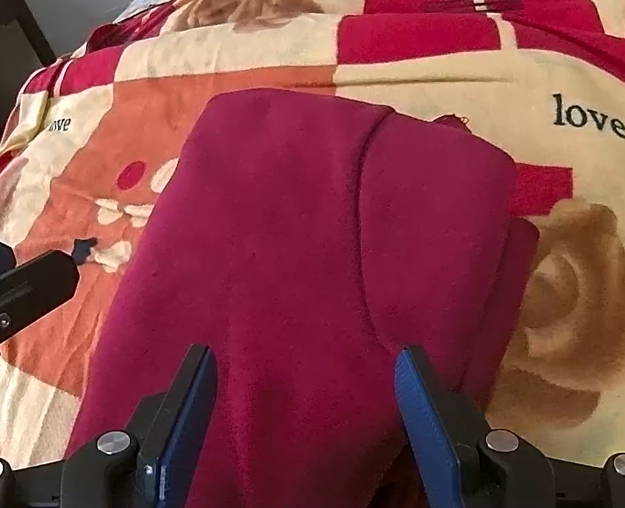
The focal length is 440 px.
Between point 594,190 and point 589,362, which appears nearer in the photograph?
point 589,362

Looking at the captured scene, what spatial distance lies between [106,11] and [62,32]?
0.273m

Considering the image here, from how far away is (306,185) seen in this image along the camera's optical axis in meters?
0.208

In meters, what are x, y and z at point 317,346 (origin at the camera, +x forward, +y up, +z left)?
(0.165, -0.035, -0.002)

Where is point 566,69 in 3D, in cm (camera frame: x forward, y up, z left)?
(25.4, 12.7, -17.9)

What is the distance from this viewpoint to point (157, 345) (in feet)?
0.621

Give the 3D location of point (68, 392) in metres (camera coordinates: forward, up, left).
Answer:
(0.251, -0.093, 0.161)

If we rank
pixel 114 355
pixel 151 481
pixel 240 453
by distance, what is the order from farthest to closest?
pixel 114 355 → pixel 240 453 → pixel 151 481

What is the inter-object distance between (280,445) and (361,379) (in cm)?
3.7

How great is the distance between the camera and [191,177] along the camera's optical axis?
241 mm

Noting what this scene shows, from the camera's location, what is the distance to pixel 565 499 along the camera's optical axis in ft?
0.209

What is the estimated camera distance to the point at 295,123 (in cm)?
23.8

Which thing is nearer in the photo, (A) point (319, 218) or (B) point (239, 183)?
(A) point (319, 218)

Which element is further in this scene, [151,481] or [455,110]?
[455,110]

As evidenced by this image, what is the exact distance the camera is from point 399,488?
13.4 centimetres

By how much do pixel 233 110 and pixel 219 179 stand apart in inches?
2.39

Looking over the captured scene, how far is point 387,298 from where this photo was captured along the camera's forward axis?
0.547 ft

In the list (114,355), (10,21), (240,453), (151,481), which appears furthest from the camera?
(10,21)

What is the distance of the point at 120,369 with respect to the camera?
0.189 metres

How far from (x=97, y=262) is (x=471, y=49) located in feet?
1.054

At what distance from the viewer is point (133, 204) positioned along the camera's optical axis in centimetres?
33.9

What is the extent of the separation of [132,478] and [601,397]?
0.638ft

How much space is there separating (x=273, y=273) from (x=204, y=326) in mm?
38
